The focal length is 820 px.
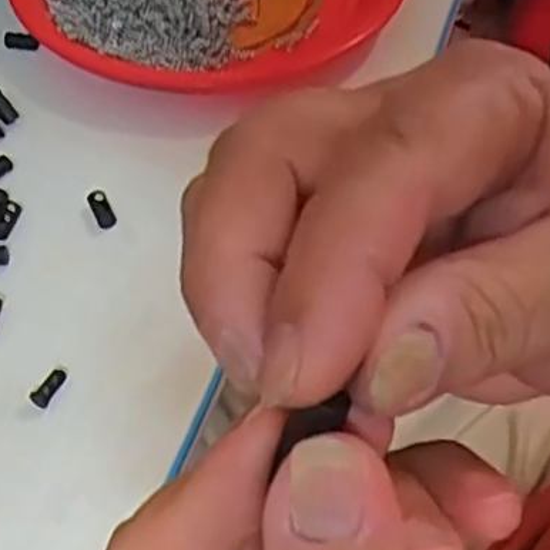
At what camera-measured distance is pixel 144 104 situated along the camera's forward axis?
1.381ft

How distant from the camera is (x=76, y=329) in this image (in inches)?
13.67

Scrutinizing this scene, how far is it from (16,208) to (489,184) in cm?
29.7

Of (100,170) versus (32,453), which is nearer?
(32,453)

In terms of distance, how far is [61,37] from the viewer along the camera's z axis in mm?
431

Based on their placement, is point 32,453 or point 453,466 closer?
point 453,466

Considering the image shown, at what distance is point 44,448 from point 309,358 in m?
0.22

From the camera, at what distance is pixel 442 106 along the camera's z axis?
0.452 feet

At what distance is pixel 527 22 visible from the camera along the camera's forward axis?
97.5cm

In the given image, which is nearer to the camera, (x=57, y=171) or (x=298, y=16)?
(x=57, y=171)

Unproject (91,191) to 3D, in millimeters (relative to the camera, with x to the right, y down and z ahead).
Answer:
(-88, -40, 387)

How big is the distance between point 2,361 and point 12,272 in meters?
0.04

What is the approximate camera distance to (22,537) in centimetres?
29.7

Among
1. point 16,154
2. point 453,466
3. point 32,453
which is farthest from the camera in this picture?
point 16,154

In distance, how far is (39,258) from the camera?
36.9 cm

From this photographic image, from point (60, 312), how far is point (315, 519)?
0.25 metres

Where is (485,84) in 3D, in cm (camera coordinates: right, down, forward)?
(3.6, -3.3, 14.3)

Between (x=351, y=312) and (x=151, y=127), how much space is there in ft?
1.02

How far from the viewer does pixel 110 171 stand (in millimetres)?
398

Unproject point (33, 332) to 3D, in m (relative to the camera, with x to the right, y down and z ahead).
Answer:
(-0.103, 0.025, 0.345)

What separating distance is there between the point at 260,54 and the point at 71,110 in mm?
111

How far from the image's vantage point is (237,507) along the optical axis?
0.13 metres

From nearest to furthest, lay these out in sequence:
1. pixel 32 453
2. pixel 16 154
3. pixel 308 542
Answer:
pixel 308 542, pixel 32 453, pixel 16 154
